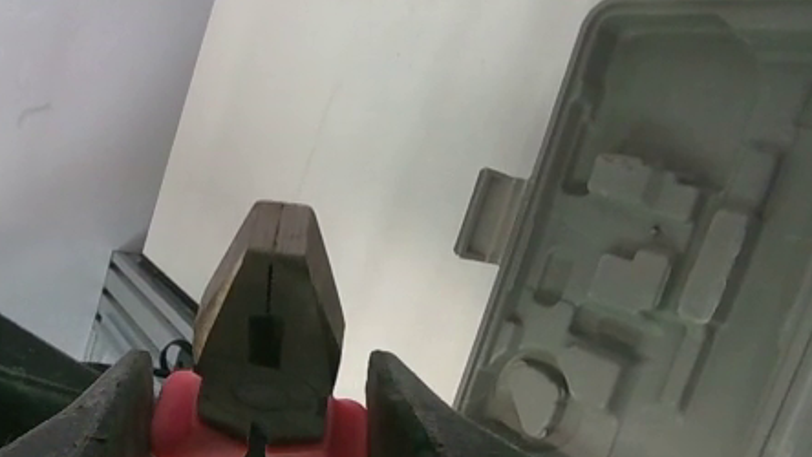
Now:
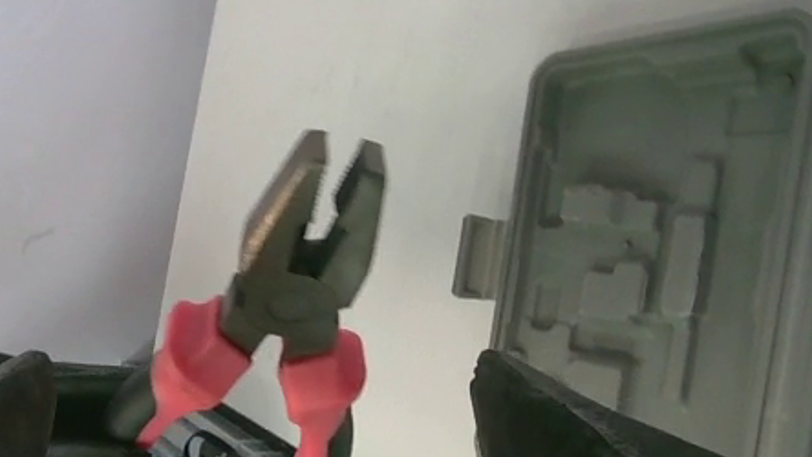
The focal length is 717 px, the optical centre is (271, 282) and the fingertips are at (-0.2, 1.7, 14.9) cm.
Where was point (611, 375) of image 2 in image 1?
[608, 369]
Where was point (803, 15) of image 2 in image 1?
out of view
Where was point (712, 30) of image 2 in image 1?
out of view
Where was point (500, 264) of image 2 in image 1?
[511, 227]
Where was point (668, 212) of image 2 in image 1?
[709, 203]
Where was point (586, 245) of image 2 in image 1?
[609, 223]
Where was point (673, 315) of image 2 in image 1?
[690, 319]
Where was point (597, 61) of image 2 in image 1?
[665, 12]
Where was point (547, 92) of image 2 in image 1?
[599, 40]
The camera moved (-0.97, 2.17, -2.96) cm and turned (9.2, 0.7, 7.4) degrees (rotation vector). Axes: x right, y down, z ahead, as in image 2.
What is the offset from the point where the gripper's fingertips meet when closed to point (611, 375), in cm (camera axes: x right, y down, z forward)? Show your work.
Match in image 1: (608, 369)
Lens distortion: small
With the camera's turn undone = (608, 369) rotated by (-9.2, -0.7, -7.4) degrees = (623, 443)
Shift in y = 443 - 375 = 68 px
Pixels from centre = 443 - 282 = 161 px
Depth = (focal length · move down - pixels from centre · move ahead) / shift = (717 · 2.17 - 161 · (-2.96)) / 68 = (1555.89 - (-476.56)) / 68 = 2032.45 / 68 = 29.9 cm
Right of the camera ≈ 14.4 cm
Down from the camera ≈ 3.9 cm
Offset = (right, down, depth) - fingertips = (14.4, 3.9, 29.9) - (-0.2, 1.7, 14.9) = (14.6, 2.2, 15.0) cm
Between the fingers? no
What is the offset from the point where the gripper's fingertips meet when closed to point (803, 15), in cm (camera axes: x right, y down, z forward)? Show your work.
Match in image 1: out of view, so can't triangulate
Depth by eye ≈ 25.1 cm
Right of the camera ≈ 18.9 cm
Down from the camera ≈ -9.5 cm
Offset = (right, down, depth) - fingertips = (18.9, -9.5, 25.1) - (-0.2, 1.7, 14.9) = (19.1, -11.2, 10.2) cm
Between the fingers? no
